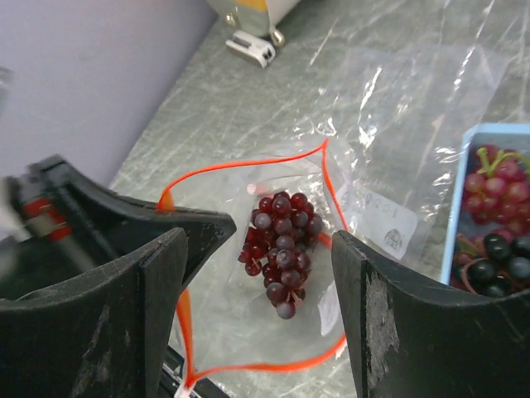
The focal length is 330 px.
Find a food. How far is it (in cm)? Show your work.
Position in the image: (286, 230)
Edges: (267, 296), (293, 194)
Size in pixels = √((293 - 267)² + (296 - 194)²) = 105 px
Actual size ≈ 11.9 cm
Distance from the camera = focal length × actual size / size in pixels = 330 × 11.9 / 105 = 37.4 cm
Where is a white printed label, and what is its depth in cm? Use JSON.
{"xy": [328, 306], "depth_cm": 37.9}
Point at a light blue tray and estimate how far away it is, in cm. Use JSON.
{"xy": [512, 136], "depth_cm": 30.0}
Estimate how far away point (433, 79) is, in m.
0.444
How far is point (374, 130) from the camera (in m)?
0.448
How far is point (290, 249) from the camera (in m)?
0.345
